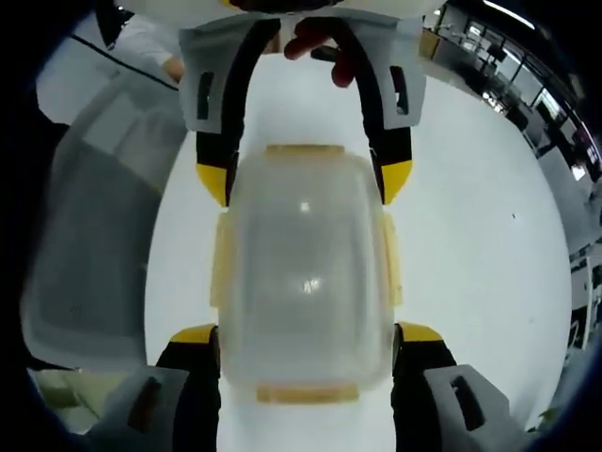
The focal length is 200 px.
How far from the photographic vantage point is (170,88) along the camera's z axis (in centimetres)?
22.4

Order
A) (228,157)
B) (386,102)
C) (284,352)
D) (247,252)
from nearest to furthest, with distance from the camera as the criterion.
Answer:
(386,102), (228,157), (284,352), (247,252)

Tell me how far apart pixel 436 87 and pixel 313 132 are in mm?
477

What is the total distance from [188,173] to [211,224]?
9.0 centimetres

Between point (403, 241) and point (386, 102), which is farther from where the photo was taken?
point (403, 241)

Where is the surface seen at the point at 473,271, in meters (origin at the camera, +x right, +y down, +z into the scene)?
(0.218, 0.050, 0.183)

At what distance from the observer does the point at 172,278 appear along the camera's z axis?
180 millimetres

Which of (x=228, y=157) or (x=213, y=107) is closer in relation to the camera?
(x=213, y=107)

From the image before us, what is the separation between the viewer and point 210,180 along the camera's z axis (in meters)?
0.118

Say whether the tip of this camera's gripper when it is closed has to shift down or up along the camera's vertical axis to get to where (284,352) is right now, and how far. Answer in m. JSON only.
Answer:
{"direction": "down", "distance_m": 0.034}

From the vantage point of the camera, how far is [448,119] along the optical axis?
0.964ft

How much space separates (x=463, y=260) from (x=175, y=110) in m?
0.496

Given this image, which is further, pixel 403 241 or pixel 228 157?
pixel 403 241

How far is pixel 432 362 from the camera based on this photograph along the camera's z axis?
58 mm

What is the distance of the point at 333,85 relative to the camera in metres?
0.302

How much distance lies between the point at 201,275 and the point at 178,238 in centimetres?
5.5

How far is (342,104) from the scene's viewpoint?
276 millimetres

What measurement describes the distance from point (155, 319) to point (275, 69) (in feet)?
1.651

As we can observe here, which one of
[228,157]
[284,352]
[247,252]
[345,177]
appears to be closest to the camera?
[228,157]

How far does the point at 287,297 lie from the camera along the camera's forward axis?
143 millimetres

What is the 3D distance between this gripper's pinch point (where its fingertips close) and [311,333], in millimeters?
22

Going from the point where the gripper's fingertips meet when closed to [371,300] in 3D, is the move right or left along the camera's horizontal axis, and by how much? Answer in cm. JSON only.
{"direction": "right", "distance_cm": 4.1}

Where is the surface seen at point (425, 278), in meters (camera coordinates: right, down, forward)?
(0.131, 0.049, 0.182)

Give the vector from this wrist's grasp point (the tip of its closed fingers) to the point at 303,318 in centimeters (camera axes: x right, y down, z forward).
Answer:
(-1.2, 0.9, 1.1)

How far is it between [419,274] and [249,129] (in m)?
0.287

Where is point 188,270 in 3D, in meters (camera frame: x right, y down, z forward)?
(-0.123, 0.041, 0.184)

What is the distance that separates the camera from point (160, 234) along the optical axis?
0.196 metres
